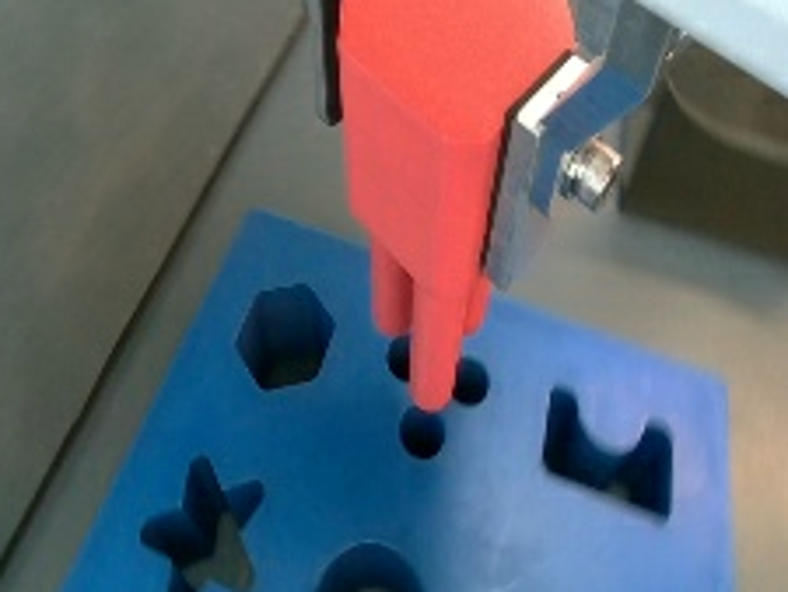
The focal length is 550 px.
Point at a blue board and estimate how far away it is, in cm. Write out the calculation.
Position in the image: (562, 530)
Edge pixels: (124, 467), (726, 467)
Apparent span = 726 − 124 = 602 px
Physical span ≈ 23.7 cm
Distance = focal length × physical span / apparent span = 550 × 23.7 / 602 = 21.7 cm
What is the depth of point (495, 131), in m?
0.11
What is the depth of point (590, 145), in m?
0.12
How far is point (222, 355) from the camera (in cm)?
23.5
